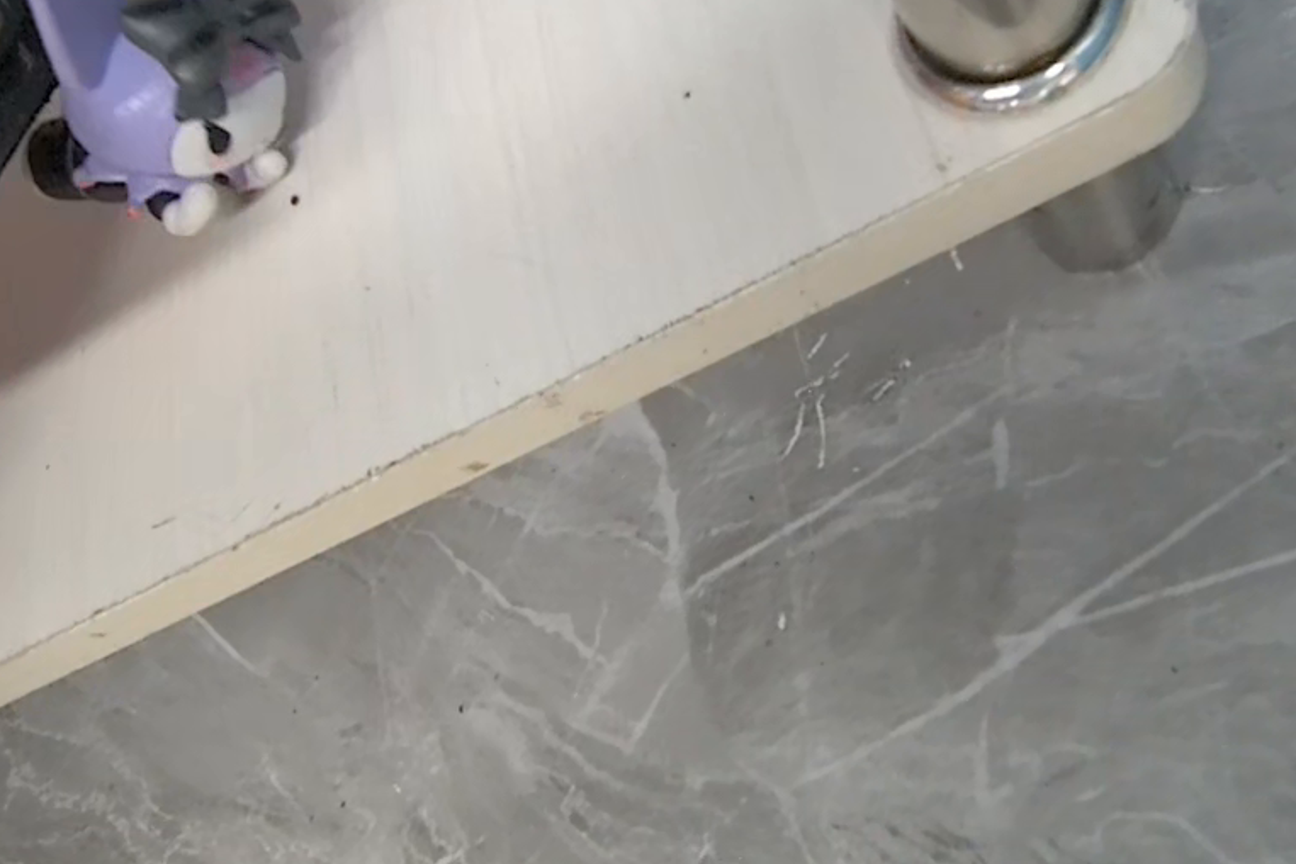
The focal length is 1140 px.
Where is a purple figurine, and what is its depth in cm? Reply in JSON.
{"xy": [165, 129], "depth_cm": 19.4}
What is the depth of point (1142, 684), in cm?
18.1
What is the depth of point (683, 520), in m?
0.228
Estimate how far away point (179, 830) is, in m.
0.266
